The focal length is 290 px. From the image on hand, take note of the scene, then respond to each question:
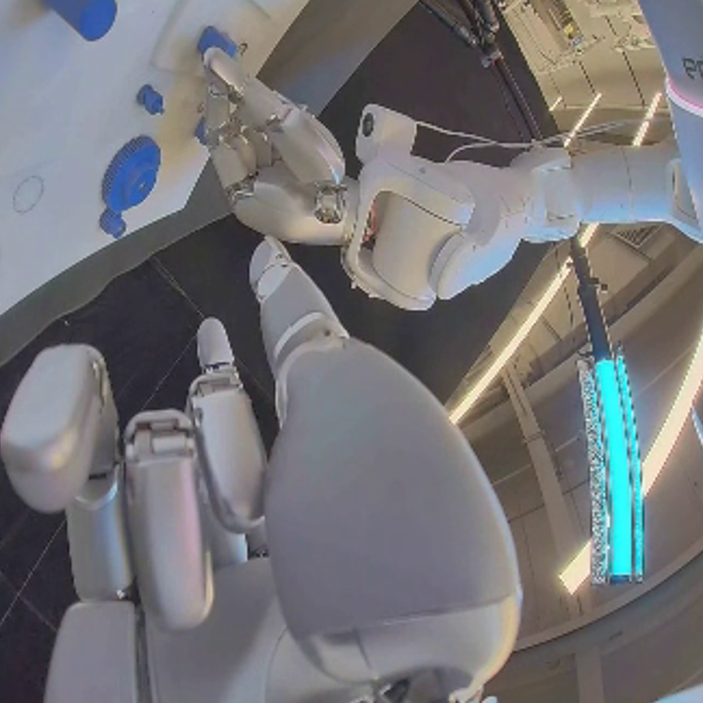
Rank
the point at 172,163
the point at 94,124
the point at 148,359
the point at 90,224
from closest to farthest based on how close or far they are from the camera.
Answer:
1. the point at 94,124
2. the point at 90,224
3. the point at 172,163
4. the point at 148,359

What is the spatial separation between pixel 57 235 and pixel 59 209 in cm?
2.3

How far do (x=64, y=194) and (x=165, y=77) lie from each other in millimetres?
104

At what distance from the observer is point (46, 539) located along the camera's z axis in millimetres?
351

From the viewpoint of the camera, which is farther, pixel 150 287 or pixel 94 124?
pixel 150 287

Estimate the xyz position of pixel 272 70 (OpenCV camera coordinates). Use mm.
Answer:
(-83, -281, 293)

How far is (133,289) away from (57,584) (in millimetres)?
680

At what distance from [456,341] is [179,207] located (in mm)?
1192

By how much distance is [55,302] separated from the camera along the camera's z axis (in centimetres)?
18.9

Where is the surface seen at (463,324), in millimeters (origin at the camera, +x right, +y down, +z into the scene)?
(502, -100, 1278)

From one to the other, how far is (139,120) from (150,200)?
116 mm

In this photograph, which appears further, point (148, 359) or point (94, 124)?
point (148, 359)

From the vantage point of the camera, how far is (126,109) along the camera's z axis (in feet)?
0.465

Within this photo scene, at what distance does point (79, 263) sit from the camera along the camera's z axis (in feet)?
0.646

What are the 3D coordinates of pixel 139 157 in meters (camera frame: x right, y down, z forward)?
(-0.165, -0.133, 0.178)

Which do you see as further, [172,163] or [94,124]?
[172,163]

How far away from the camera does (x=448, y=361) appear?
1.314m

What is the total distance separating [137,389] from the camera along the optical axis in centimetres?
66.4

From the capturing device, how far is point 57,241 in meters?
0.149

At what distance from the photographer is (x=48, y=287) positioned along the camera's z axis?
166 mm

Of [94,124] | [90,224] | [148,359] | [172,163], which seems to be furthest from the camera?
[148,359]

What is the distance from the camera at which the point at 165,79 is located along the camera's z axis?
0.515ft

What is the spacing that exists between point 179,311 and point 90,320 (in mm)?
300
